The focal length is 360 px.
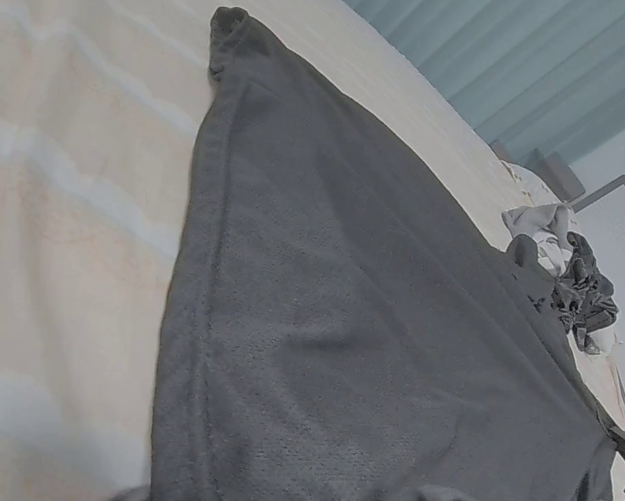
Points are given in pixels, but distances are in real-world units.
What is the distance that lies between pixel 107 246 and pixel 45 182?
32 mm

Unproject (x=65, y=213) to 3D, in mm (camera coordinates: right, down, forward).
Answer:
(-78, -14, 101)

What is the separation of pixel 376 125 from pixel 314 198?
0.16 metres

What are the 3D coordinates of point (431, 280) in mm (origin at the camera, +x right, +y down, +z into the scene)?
(76, 18, 226)

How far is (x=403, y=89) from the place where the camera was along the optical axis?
676 millimetres

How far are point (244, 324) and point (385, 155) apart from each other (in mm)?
211

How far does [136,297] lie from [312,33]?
1.549 ft

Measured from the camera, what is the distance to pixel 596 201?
55.70 inches

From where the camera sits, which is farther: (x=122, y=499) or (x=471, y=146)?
(x=471, y=146)

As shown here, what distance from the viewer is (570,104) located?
1523 millimetres

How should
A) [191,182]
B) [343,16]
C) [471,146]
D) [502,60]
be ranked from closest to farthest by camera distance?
[191,182], [343,16], [471,146], [502,60]

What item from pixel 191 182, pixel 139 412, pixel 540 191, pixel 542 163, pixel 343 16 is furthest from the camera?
pixel 542 163

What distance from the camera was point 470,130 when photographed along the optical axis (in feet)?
3.94

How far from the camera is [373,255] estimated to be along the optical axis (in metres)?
0.20

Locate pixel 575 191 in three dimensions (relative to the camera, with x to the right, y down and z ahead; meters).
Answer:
(1.251, -0.320, 1.528)

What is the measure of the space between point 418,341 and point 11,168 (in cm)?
19.3

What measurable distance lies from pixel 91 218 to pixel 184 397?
6.6 centimetres

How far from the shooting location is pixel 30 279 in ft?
0.27

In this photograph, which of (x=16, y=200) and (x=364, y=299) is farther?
(x=364, y=299)

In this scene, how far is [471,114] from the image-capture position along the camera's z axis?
1.63m

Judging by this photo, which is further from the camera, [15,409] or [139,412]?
[139,412]

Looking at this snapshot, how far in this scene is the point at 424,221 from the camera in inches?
10.62

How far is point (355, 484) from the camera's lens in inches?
4.16
